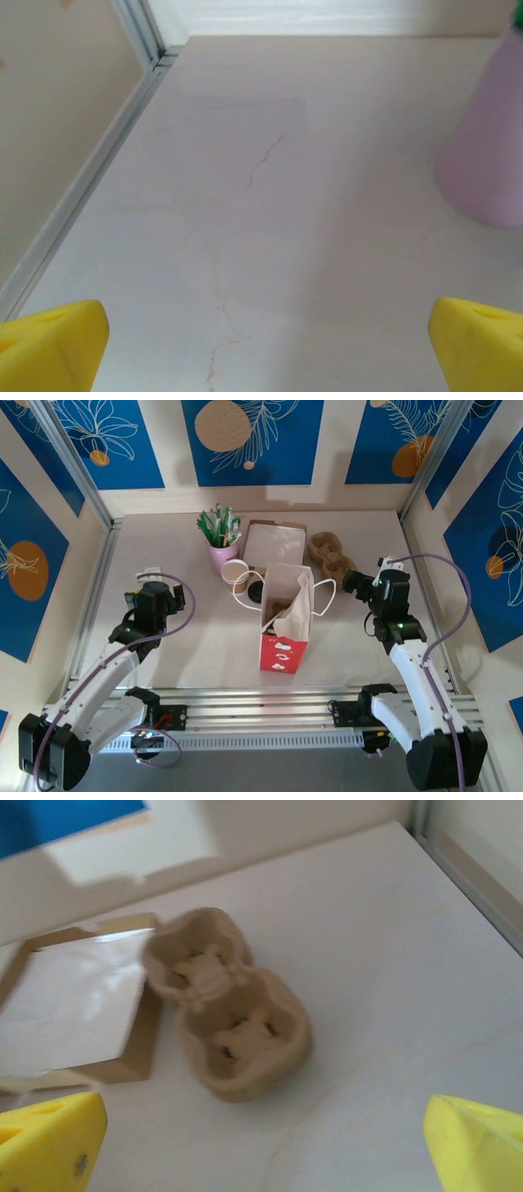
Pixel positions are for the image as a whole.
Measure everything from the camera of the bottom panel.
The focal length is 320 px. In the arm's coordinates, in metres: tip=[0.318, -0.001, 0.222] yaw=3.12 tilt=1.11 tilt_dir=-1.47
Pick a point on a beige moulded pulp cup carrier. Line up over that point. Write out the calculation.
Beige moulded pulp cup carrier: at (229, 1013)
Spot straight below the gripper: (320, 1186)
Gap right in the image ~ -0.068 m
Gap up in the image ~ 0.139 m
Image right, in the arm's axes = (cos(yaw), sin(yaw)) = (cos(3.12), sin(3.12)) = (-1.000, 0.022)
Image up, in the arm's axes = (-sin(yaw), cos(yaw)) = (-0.022, -1.000)
Move = gap right * image right + gap up * image up = -0.068 * (-1.000, 0.022) + 0.139 * (-0.022, -1.000) = (0.065, -0.140) m
Goal = tip + move = (0.318, -0.001) + (0.065, -0.140) = (0.383, -0.141) m
Length of the move = sqrt(0.065**2 + (-0.140)**2) = 0.154 m
Already lined up (within 0.02 m)? 0.154 >= 0.02, so no
